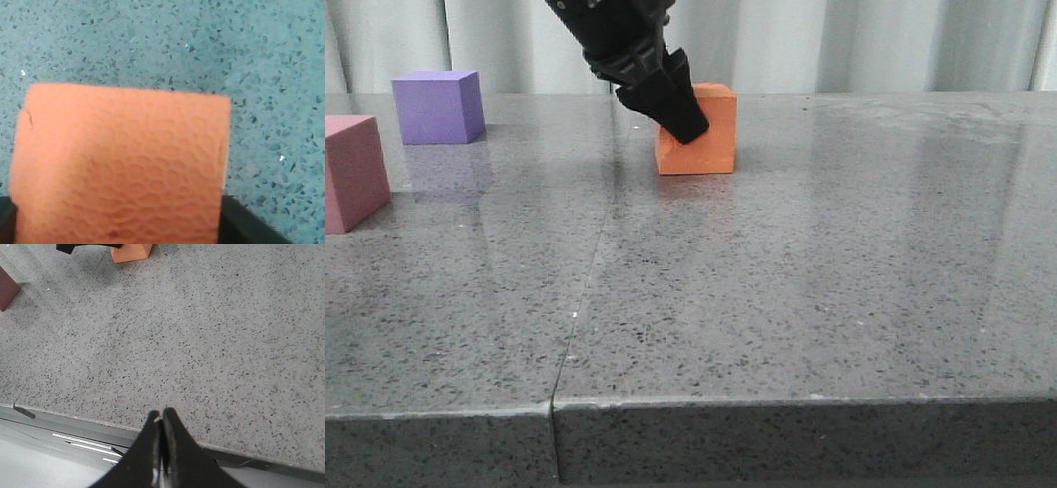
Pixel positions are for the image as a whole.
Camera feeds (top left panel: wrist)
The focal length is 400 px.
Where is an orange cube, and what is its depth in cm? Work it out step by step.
Position in the image: (120, 213)
Edges: (11, 195), (218, 217)
Apparent size = √((218 − 11)² + (217 − 195)²) = 208 px
Actual size ≈ 5.3 cm
Distance = focal length × actual size / apparent size = 400 × 5.3 / 208 = 10.2 cm
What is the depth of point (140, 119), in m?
0.11
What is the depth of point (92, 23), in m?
0.20
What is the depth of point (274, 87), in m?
0.16
